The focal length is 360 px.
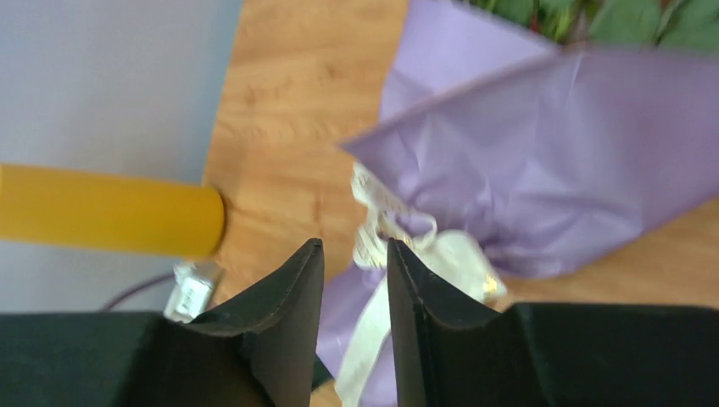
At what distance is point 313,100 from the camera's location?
1.683 feet

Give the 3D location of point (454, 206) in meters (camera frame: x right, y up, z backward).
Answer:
(0.071, -0.004, -0.261)

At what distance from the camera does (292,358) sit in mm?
73

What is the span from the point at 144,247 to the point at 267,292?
0.51 m

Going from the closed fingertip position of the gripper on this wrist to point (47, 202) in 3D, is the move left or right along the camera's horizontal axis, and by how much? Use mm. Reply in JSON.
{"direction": "left", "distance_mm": 361}

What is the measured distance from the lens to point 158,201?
0.53 metres

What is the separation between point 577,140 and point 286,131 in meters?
0.41

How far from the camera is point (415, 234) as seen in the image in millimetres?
282

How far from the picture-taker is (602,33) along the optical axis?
0.23m

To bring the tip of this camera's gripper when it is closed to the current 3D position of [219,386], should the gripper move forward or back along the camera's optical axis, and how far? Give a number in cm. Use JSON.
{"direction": "back", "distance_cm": 10.5}

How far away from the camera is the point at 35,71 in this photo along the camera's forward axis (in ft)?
1.73

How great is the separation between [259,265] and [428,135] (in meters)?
0.36

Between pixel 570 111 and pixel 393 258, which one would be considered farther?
pixel 570 111

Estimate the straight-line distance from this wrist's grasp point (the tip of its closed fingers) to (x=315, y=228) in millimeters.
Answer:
319

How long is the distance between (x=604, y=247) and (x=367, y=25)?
14.99 inches

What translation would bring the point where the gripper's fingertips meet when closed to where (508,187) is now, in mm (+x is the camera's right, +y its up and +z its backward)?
(105, 27, -86)

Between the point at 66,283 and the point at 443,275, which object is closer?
the point at 443,275

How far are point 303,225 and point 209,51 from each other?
443 mm

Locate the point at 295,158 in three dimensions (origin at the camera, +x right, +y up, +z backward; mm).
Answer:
(-86, 60, -517)

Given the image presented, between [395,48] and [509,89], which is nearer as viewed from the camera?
[509,89]

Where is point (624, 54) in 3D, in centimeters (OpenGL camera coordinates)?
(14.2, 7.8, -19.0)

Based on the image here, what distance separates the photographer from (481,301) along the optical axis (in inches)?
9.86

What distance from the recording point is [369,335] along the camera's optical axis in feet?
0.92

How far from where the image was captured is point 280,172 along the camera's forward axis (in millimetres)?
534

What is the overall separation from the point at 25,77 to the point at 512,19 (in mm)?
646

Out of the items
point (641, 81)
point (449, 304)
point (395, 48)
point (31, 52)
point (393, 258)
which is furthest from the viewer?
point (31, 52)

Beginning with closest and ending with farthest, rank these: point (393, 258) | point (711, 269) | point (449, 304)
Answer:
1. point (449, 304)
2. point (393, 258)
3. point (711, 269)
